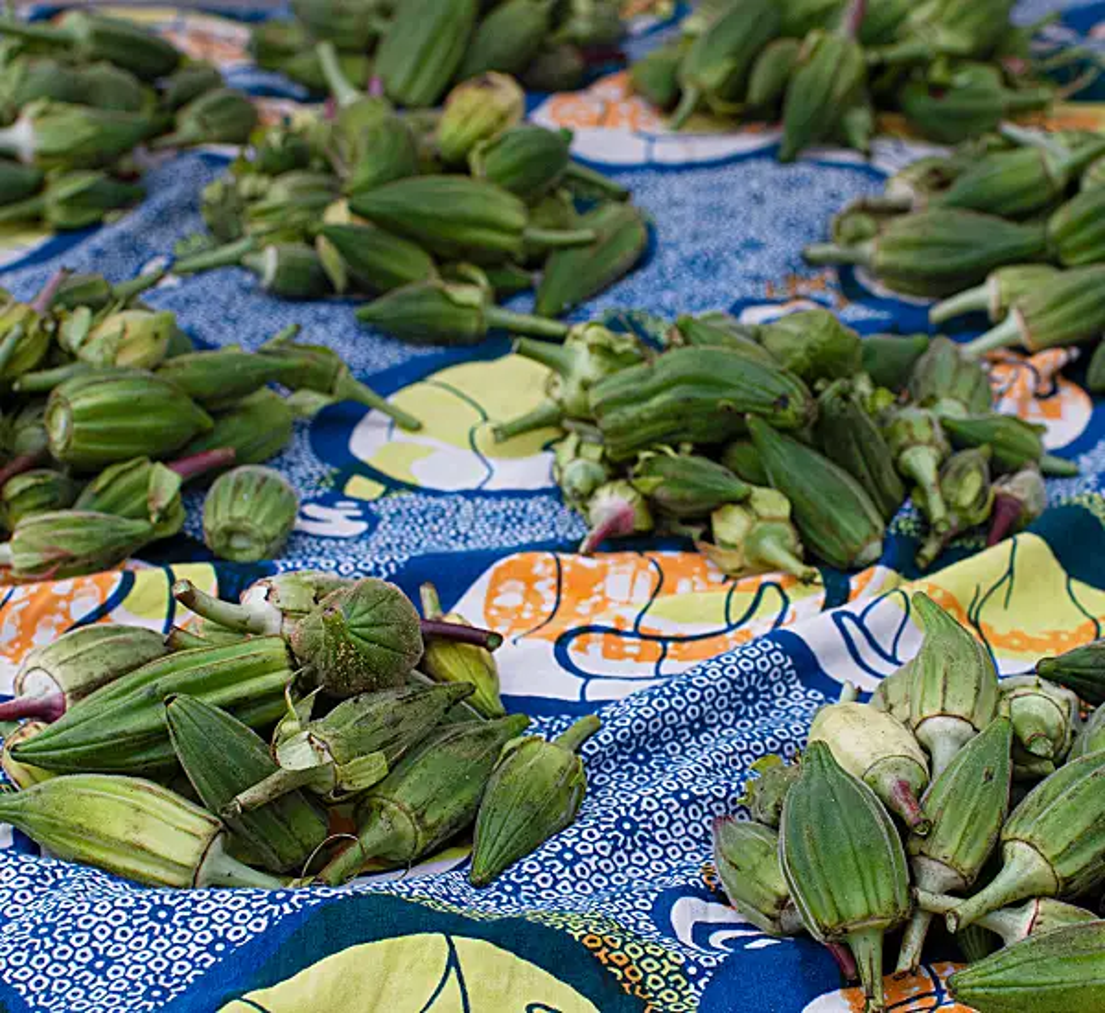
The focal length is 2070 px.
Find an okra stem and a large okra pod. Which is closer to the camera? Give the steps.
Okra stem: pixel (374, 402), depth ≈ 88.4 cm
Large okra pod: pixel (144, 719), depth ≈ 64.8 cm
Depths: 64.8 < 88.4
Closer to the camera: large okra pod
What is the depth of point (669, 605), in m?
0.766
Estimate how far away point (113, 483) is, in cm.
78.9
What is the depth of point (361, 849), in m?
0.636
